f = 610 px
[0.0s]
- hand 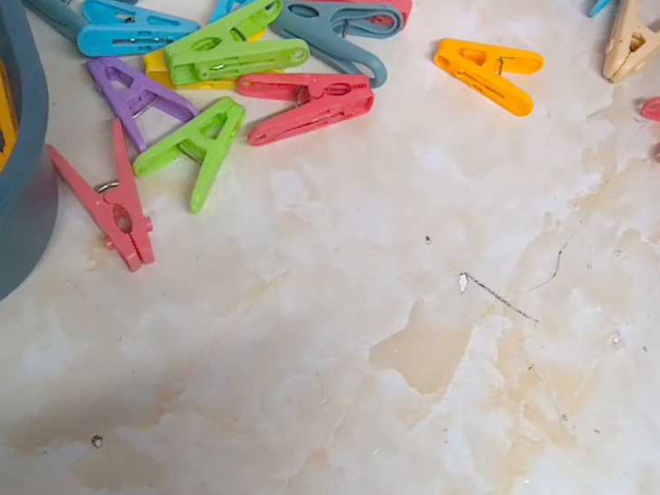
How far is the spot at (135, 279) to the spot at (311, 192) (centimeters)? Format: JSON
{"answer_cm": 7.5}

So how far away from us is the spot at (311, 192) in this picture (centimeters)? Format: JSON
{"answer_cm": 24.5}

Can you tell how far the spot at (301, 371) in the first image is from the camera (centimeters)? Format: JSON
{"answer_cm": 21.8}

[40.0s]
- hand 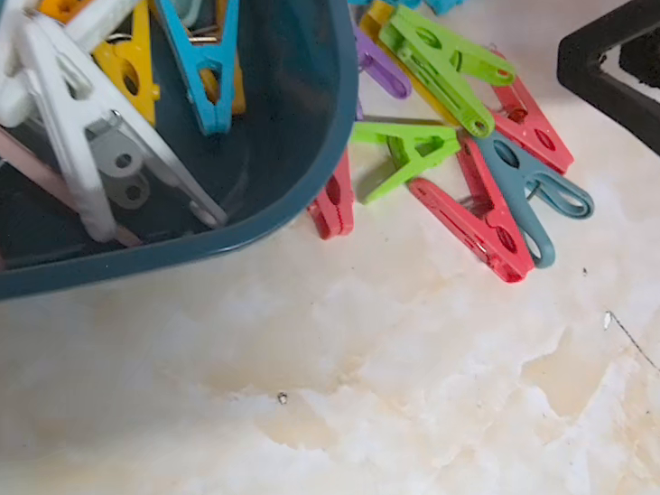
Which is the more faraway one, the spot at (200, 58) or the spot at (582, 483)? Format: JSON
{"answer": "spot at (582, 483)"}

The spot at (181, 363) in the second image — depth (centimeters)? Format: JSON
{"answer_cm": 20.0}

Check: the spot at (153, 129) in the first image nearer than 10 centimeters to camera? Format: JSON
{"answer": false}

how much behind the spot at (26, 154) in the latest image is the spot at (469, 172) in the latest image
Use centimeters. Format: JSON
{"answer_cm": 7.2}

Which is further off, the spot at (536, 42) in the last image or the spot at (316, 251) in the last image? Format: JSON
{"answer": "spot at (536, 42) in the last image"}

